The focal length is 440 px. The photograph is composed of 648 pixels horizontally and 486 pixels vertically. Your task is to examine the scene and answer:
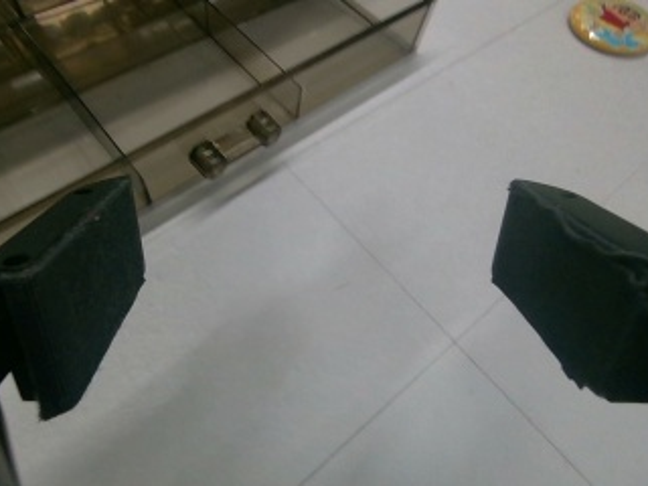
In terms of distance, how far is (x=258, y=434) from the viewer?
0.13 meters

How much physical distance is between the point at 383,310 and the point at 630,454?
0.277 feet

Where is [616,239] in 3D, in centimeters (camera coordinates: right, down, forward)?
(4.6, 0.0, 7.3)

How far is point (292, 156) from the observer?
17.9 centimetres

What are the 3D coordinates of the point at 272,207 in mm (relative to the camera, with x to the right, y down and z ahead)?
(-20, -13, 166)

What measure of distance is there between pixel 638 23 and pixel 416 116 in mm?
144

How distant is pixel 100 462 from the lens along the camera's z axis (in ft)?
0.38

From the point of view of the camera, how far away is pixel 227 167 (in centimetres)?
15.6

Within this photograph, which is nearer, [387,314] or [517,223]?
[517,223]

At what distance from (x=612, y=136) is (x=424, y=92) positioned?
86 millimetres

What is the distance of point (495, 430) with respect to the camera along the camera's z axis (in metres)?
0.14

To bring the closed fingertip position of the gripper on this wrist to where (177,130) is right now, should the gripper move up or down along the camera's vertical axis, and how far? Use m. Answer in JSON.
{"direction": "up", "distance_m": 0.032}

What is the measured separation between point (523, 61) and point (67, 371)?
0.24 meters

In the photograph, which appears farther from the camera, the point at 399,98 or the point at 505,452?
the point at 399,98

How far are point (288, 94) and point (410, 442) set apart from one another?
0.418ft

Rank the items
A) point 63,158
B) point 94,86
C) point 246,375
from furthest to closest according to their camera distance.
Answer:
point 94,86 → point 63,158 → point 246,375

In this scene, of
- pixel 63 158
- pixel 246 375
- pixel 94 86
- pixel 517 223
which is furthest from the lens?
pixel 94 86

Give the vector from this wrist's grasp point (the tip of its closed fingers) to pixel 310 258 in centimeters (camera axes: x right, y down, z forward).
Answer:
(-0.1, 1.0, 5.0)

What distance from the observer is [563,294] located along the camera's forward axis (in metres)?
0.08

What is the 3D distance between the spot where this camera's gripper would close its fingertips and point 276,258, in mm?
51

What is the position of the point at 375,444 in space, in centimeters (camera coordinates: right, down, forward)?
(1.5, 5.9, 13.0)

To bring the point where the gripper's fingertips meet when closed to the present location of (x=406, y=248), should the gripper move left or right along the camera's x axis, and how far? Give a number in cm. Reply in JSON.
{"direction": "right", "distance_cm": 3.4}

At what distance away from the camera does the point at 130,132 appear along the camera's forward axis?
0.17m

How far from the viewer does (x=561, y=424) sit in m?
0.14

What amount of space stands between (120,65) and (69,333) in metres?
0.16

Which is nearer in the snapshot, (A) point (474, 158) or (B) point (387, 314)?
(B) point (387, 314)

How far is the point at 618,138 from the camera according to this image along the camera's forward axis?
0.680 ft
